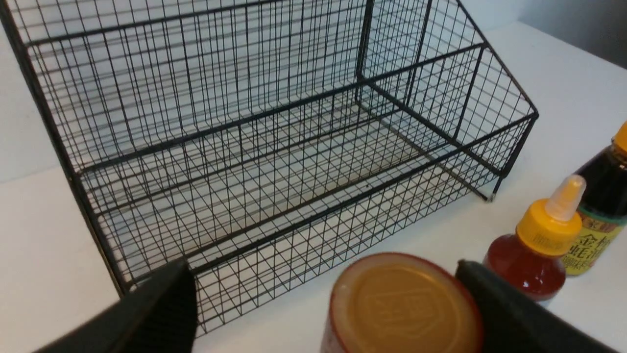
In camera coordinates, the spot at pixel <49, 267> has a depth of 38.9 cm.
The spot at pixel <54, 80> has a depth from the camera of 42.5 cm.
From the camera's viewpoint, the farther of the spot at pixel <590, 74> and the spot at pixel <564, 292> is the spot at pixel <590, 74>.
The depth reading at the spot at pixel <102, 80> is 45.4 cm.
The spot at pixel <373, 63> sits 68.1 cm from the camera.
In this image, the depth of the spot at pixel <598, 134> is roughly 69.7 cm.
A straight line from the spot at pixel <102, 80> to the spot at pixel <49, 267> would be 19.1 cm long.
